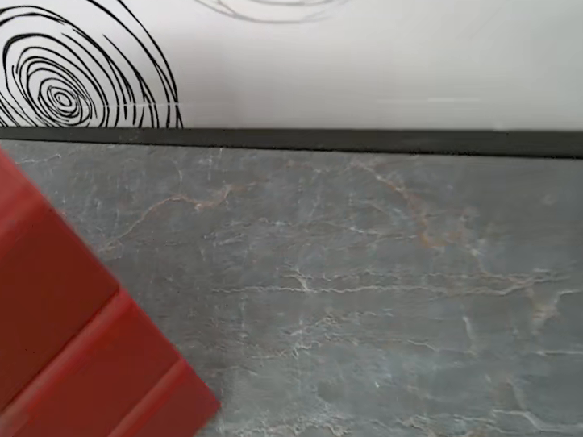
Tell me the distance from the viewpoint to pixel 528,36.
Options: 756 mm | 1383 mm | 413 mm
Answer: 413 mm
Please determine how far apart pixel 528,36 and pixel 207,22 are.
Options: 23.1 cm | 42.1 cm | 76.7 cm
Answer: 23.1 cm
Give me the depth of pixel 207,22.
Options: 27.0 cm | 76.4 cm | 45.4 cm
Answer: 45.4 cm
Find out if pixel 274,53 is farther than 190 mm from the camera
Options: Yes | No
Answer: Yes
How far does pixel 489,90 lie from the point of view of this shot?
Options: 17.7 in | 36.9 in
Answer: 17.7 in
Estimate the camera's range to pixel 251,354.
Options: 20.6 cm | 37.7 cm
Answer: 37.7 cm
